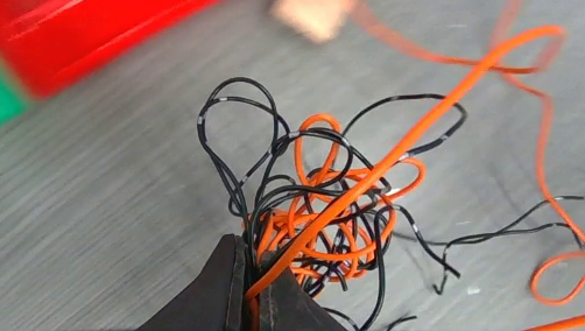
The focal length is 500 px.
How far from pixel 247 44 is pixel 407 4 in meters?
0.074

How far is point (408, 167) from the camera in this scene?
232 mm

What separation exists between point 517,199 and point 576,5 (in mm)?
96

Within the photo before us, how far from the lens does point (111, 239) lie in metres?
0.200

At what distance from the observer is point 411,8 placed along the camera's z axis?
0.230 meters

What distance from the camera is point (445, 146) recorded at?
0.770 ft

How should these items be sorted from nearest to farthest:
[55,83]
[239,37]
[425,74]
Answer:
1. [55,83]
2. [239,37]
3. [425,74]

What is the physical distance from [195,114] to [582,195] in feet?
0.625

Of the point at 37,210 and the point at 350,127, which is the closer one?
the point at 37,210

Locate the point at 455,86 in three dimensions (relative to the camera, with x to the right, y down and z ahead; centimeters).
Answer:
(7.4, -3.5, 23.5)

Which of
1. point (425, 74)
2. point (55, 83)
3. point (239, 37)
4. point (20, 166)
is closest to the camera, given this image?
point (55, 83)

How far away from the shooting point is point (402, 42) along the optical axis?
0.229 metres

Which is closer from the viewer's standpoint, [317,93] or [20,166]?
[20,166]

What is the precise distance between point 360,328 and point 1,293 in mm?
152

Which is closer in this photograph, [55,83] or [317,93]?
[55,83]

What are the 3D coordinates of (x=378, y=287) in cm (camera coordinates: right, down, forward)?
(3.9, 5.5, 22.8)

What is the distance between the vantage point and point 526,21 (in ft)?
0.799

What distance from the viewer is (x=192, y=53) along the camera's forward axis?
20.7cm

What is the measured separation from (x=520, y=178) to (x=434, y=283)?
6.5cm

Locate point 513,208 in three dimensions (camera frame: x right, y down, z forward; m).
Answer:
(0.105, 0.021, 0.244)

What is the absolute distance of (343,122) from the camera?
0.731 ft

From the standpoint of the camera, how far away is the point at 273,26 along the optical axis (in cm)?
21.5

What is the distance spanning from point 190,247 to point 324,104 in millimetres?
84
